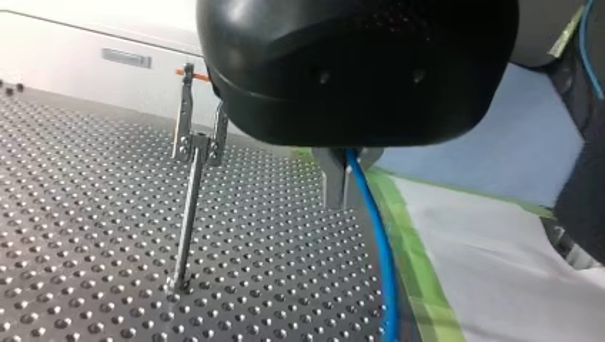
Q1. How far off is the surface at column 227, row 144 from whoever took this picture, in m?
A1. Somewhere near 0.640 m.

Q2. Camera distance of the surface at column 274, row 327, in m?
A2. Looks like 0.318 m.

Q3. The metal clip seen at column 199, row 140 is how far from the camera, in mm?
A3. Around 288 mm.

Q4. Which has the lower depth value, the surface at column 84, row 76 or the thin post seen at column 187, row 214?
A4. The thin post seen at column 187, row 214 is nearer the lens.

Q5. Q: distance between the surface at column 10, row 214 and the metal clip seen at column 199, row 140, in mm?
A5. It's about 199 mm.

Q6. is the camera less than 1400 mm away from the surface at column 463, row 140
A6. Yes

